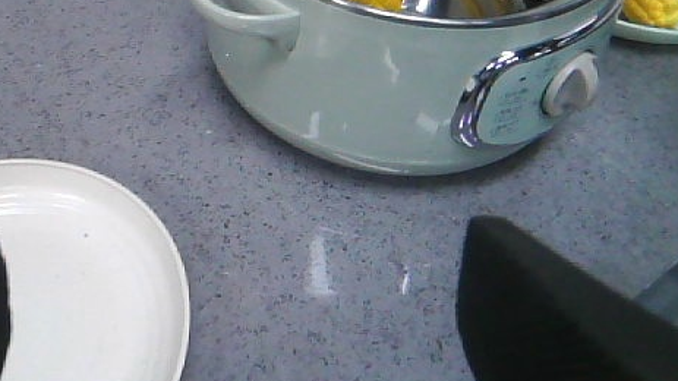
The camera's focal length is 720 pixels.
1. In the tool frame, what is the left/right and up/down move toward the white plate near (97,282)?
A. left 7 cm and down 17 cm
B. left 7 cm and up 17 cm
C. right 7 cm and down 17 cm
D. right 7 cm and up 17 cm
A
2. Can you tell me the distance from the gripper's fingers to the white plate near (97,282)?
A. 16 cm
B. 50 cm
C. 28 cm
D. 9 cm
C
